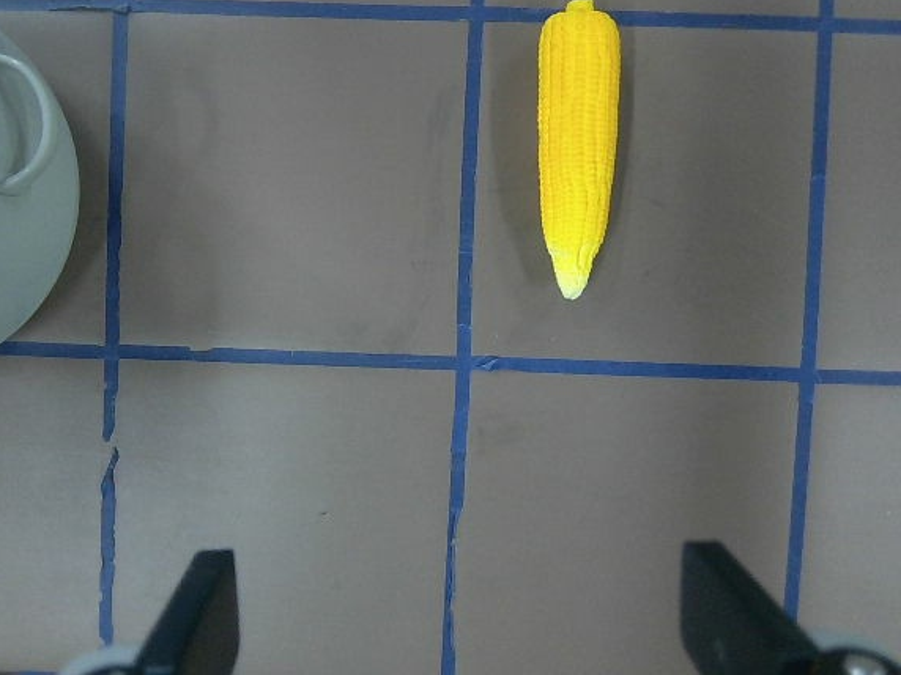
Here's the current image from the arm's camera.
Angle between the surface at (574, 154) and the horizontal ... 12 deg
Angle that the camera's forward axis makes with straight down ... 7 deg
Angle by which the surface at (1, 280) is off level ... 88 deg
